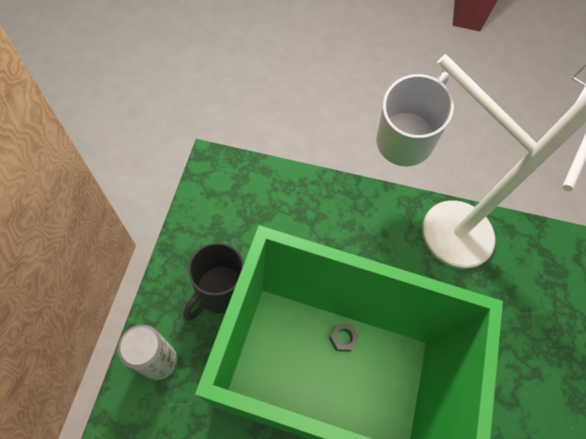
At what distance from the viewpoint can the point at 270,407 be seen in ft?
1.50

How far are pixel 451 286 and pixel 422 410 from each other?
8.65 inches

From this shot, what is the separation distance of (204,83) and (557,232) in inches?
57.65

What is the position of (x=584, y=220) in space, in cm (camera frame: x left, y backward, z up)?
(-110.5, -171.6, -0.5)

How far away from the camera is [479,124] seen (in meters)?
1.88

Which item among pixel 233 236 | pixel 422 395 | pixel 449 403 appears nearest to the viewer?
pixel 449 403

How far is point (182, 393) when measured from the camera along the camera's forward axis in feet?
2.17

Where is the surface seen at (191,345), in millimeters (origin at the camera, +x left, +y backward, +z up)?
(156, -691, -193)

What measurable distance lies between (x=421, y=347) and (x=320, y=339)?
0.16 m

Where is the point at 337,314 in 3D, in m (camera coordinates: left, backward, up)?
(-0.070, -0.723, -0.152)

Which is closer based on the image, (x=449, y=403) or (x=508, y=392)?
(x=449, y=403)

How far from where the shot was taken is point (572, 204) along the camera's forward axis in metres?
1.74

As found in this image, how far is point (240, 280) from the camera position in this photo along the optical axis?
51.3 cm

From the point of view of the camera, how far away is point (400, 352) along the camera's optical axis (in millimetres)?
708

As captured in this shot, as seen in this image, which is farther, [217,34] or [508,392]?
[217,34]

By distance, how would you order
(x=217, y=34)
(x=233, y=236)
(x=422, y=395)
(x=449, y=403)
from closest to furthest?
(x=449, y=403) < (x=422, y=395) < (x=233, y=236) < (x=217, y=34)

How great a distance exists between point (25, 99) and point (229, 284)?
50.1 cm

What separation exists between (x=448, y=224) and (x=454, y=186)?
100.8 centimetres

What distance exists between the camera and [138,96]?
5.920ft

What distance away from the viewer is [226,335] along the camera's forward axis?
1.593ft

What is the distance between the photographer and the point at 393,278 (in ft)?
1.74

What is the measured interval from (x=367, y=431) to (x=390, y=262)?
0.27 metres
